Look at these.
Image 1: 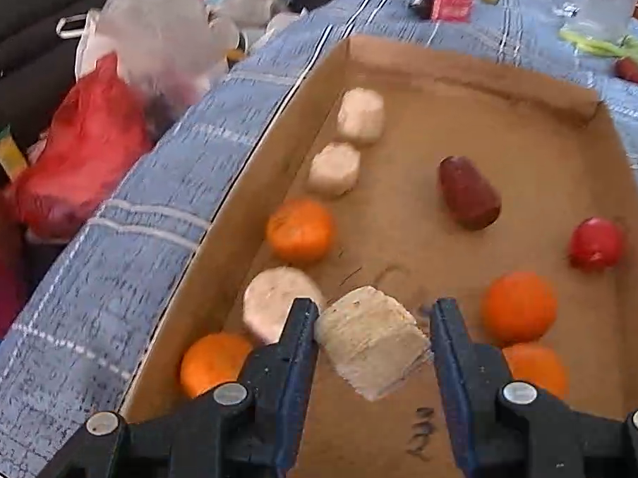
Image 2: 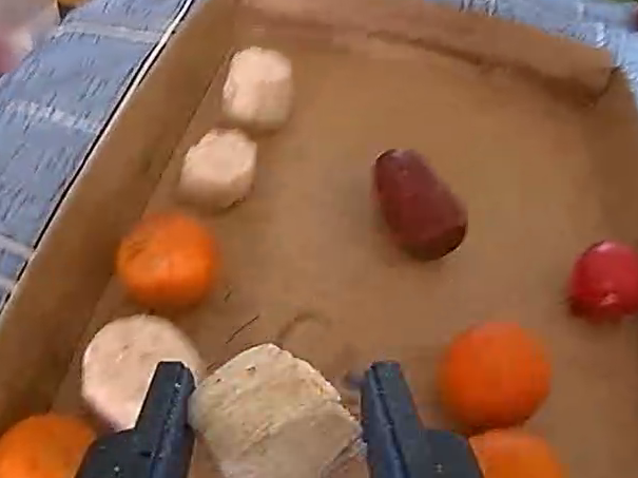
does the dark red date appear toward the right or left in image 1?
right
